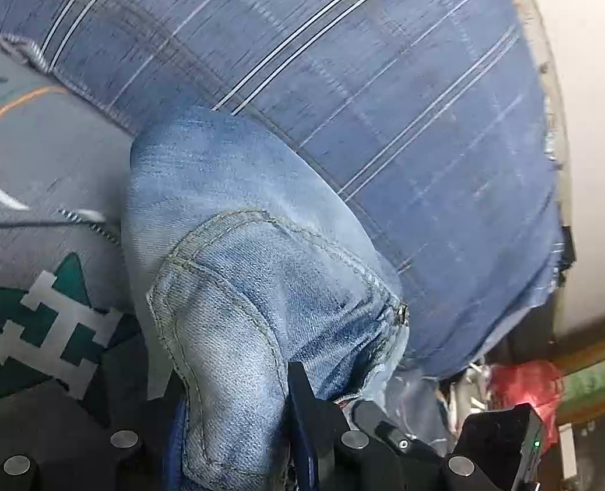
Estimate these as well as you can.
quick q: the spot at pixel (20, 110) under 46 cm from the cam? Write 1 for yes and 0 for no.
Answer:
1
Can you tell how far the jeans @ (241, 279) is from the camera? Answer in a sentence.
Answer:
Seen from the camera, the jeans @ (241, 279) lies at a depth of 11.5 cm.
Give me the depth of the spot at pixel (162, 168). Answer in a sentence.
Answer:
From the lens, the spot at pixel (162, 168) is about 15.0 cm away.
Tell me the distance from the viewpoint to the blue plaid pillow @ (329, 52). Answer in a sentence.
Answer:
From where the picture was taken, the blue plaid pillow @ (329, 52) is about 28.5 cm away.
Tell me the distance between the blue plaid pillow @ (329, 52) and the spot at pixel (227, 428). Answer in a sentence.
Answer:
The blue plaid pillow @ (329, 52) and the spot at pixel (227, 428) are 30.0 cm apart.
